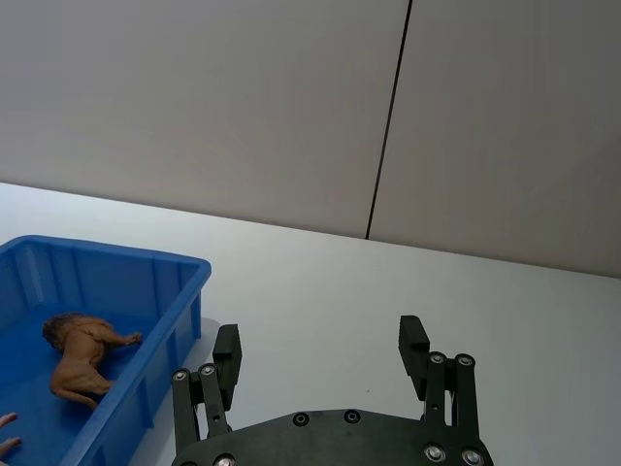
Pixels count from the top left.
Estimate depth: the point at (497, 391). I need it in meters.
Seen from the camera, the point at (497, 391) lies at a depth of 0.338 m.
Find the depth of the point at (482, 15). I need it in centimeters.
The z-distance from the camera to the point at (482, 15) is 44.6 cm.
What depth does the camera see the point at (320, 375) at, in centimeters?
Looking through the camera, the point at (320, 375) is about 33.7 cm away.
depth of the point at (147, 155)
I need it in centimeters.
The point at (147, 155) appears at a camera distance of 58.4 cm.
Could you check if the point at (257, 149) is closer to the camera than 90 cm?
Yes.
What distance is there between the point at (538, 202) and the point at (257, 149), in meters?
The straight-line distance between the point at (538, 202) and the point at (257, 149) is 0.402 m.
